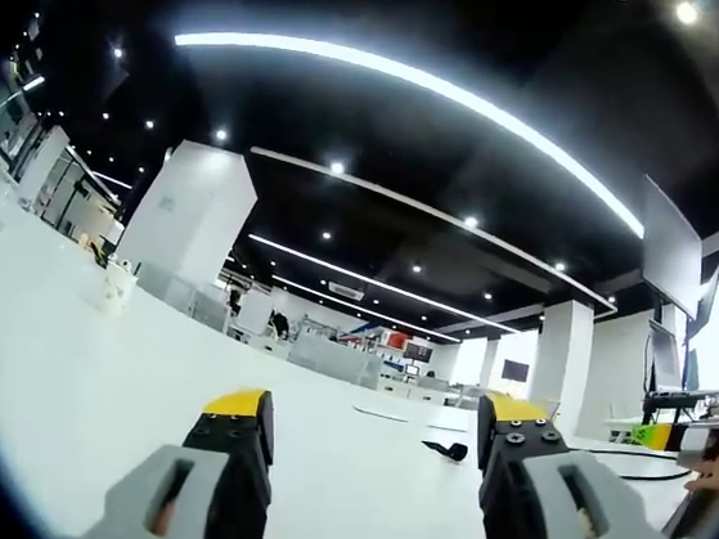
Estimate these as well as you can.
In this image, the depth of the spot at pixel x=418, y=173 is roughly 286.7 centimeters.
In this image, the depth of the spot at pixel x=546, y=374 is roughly 338.9 centimeters.
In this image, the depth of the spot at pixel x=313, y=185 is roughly 364.7 centimeters.
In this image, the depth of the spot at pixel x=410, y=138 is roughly 246.3 centimeters.
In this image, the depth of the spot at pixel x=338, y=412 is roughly 46.9 centimeters.
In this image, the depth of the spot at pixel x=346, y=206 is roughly 384.2 centimeters.
